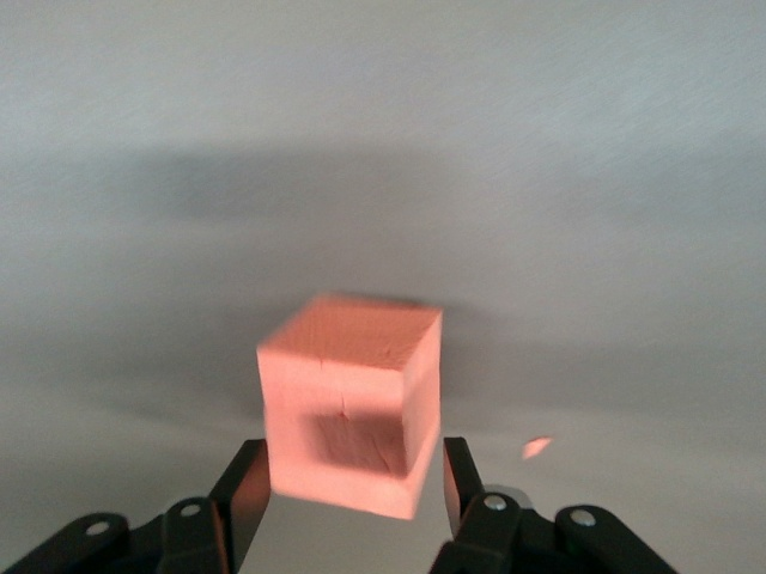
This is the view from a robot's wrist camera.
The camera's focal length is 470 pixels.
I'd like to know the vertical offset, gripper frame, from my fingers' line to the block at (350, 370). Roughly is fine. 3 centimetres up
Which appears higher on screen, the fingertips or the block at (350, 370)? the block at (350, 370)
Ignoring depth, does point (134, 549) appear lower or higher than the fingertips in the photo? lower
